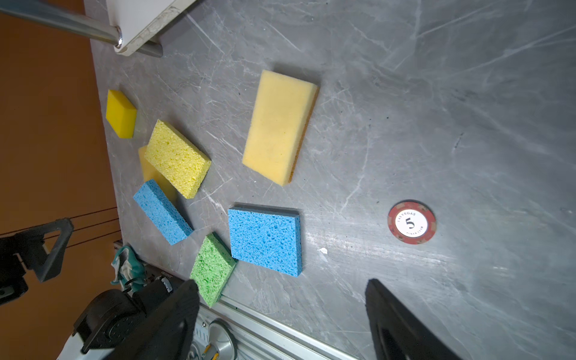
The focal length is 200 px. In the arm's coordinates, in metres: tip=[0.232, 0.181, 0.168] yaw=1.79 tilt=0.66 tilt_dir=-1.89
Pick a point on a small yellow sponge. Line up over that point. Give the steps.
Small yellow sponge: at (172, 155)
Going straight down, the gripper lands at: (356, 205)
Error right in the image ≈ -0.302 m
Error up in the image ≈ 0.045 m
Image right, in the arm's axes = (cos(yaw), sin(yaw)) = (cos(1.79), sin(1.79)) = (-0.217, 0.976)
Image up, in the arm's axes = (-sin(yaw), cos(yaw)) = (-0.976, -0.217)
Move = error right * image right + error up * image up = -0.302 * (-0.217, 0.976) + 0.045 * (-0.976, -0.217) = (0.022, -0.305) m
Target = tip + move = (0.232, 0.181) + (0.022, -0.305) = (0.254, -0.124) m
Length of the move = sqrt(0.022^2 + (-0.305)^2) = 0.306 m
Lined up already (within 0.02 m)? 0.306 >= 0.02, so no
